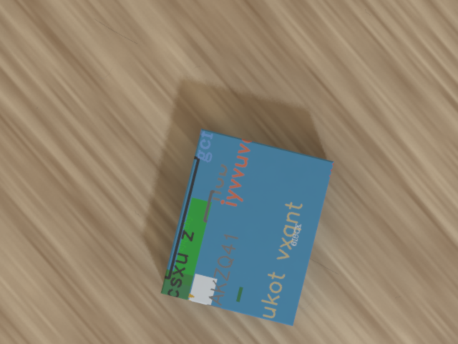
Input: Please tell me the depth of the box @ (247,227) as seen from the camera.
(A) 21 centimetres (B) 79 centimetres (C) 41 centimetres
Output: C
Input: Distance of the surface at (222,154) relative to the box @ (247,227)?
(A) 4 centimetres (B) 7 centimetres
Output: A
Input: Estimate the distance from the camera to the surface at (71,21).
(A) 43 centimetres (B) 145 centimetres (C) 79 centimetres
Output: A
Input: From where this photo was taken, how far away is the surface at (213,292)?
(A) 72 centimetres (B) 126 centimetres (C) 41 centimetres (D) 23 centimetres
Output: C
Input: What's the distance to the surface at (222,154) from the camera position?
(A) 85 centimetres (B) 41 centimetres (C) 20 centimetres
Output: B
